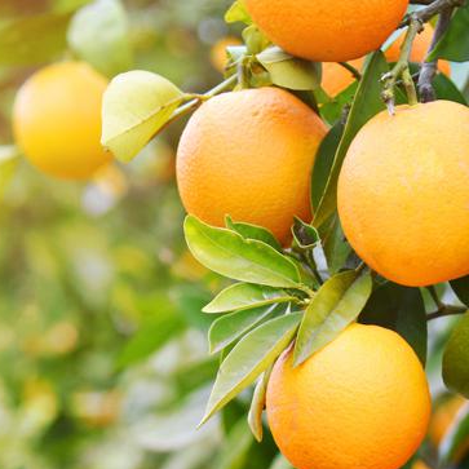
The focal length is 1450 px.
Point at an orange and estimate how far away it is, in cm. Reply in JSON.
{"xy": [350, 407], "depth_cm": 62.2}
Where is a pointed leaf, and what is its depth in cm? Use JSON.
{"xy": [239, 256], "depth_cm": 63.7}
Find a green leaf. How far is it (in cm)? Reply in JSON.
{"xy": [352, 128], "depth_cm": 63.0}
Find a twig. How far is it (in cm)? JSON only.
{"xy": [434, 62], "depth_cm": 65.4}
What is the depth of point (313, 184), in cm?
64.6
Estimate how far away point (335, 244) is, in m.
0.678
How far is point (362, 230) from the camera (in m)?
0.603
